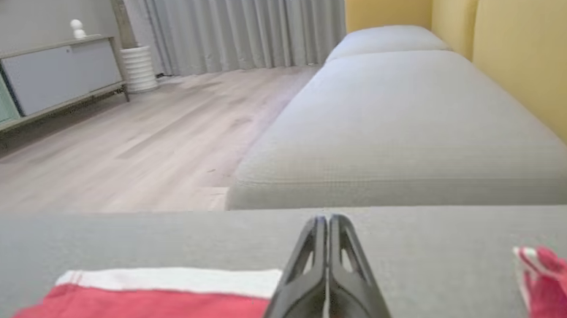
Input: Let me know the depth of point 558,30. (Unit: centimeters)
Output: 63.5
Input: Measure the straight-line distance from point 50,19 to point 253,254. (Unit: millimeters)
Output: 3143
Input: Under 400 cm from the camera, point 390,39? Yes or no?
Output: Yes
